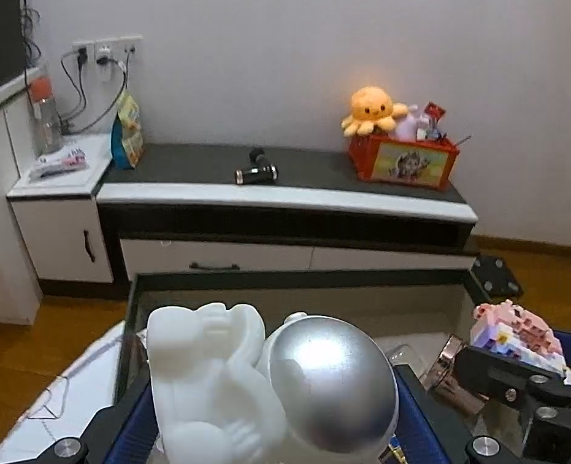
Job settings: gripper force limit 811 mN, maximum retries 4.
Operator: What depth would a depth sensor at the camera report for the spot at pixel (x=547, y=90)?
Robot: Roughly 123.0 centimetres
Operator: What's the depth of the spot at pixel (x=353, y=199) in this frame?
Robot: Roughly 110.0 centimetres
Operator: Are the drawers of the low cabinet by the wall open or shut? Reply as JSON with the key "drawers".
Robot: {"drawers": "shut"}
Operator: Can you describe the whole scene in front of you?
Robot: I'm in a room with a pale wall and a wooden floor, facing a long, low cabinet with a dark and white top that has a few items on it. Closer to me is a dark-rimmed open container with assorted objects in it, and a white figure and a shiny silver rounded object are right in front of my camera.
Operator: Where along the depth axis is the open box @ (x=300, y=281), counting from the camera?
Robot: Roughly 28.5 centimetres
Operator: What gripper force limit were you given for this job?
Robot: 811 mN
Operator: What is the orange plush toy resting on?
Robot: The orange plush toy is resting on the red box at the right end of the low cabinet.
